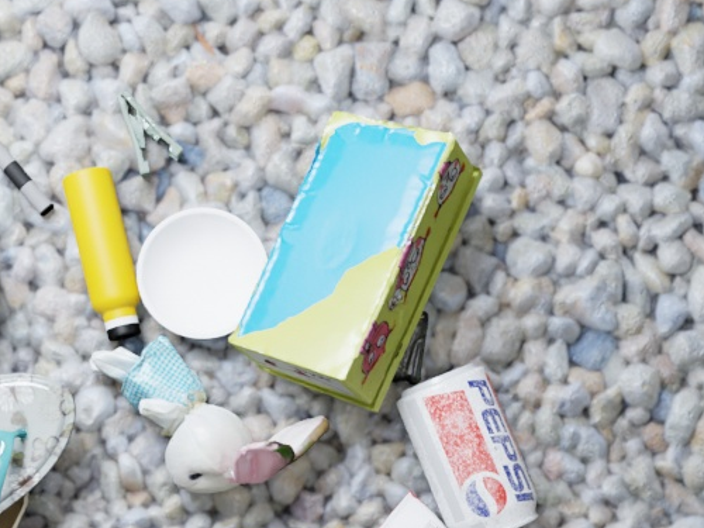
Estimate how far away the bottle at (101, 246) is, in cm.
110.2
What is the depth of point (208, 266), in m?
1.080
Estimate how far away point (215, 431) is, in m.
1.019
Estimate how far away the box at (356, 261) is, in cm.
105.5
